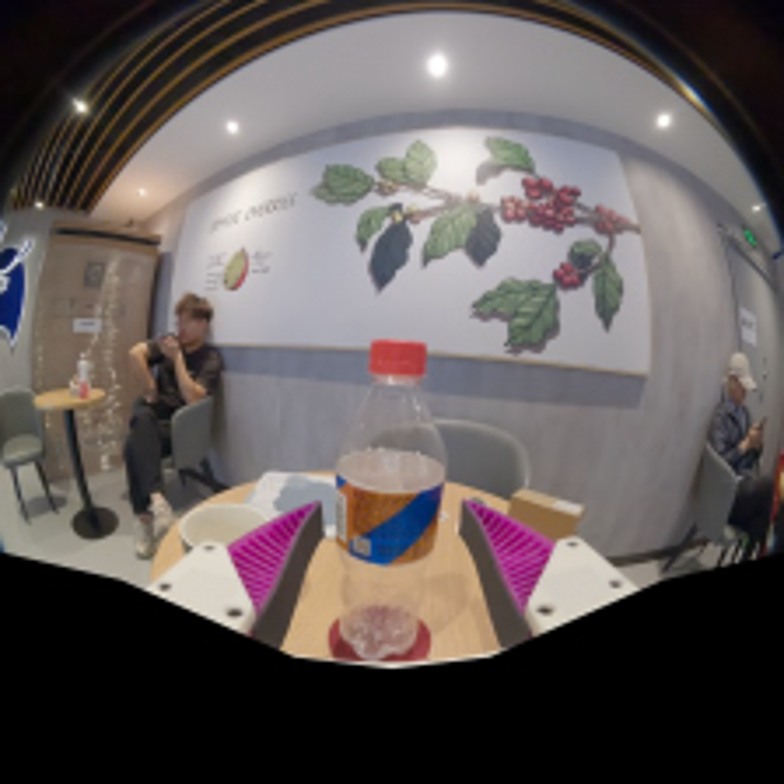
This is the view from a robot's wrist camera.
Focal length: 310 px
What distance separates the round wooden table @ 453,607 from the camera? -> Around 0.252 meters.
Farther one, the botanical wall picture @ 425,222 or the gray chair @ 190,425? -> The gray chair.
